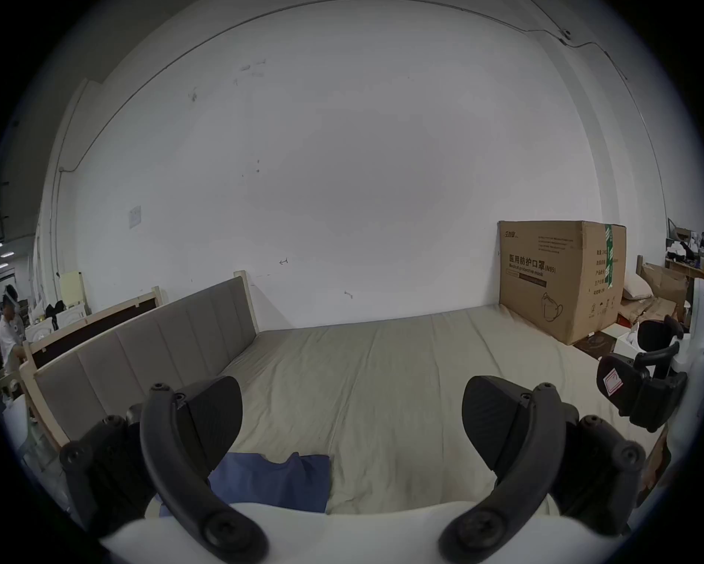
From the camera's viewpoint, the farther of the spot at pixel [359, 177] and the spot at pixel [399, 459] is the spot at pixel [359, 177].
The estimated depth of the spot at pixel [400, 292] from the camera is 1121 mm.
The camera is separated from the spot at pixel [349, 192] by 1024 mm.
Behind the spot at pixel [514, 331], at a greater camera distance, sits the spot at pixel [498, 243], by 298 mm.
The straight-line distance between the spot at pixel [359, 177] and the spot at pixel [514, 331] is 1058 mm.
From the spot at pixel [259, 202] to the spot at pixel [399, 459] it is 1245 mm.
